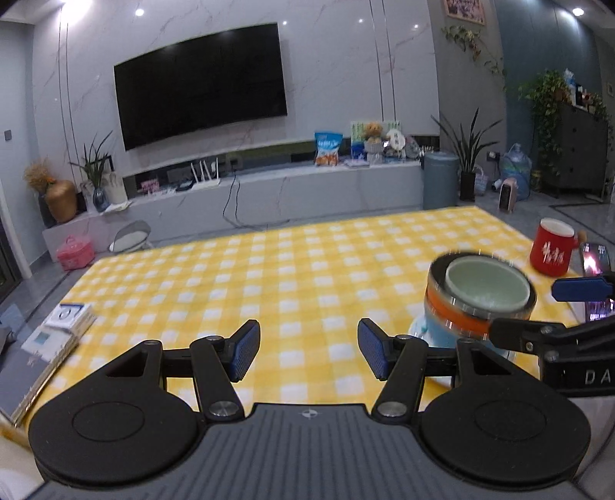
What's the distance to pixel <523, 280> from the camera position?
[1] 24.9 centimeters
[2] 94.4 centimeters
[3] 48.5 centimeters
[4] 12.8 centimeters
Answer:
1
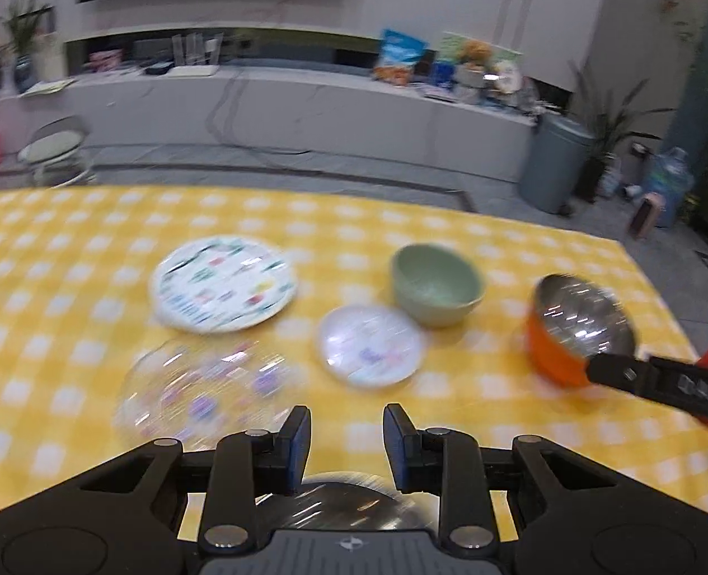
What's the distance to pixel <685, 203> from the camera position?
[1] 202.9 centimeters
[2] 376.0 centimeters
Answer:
1
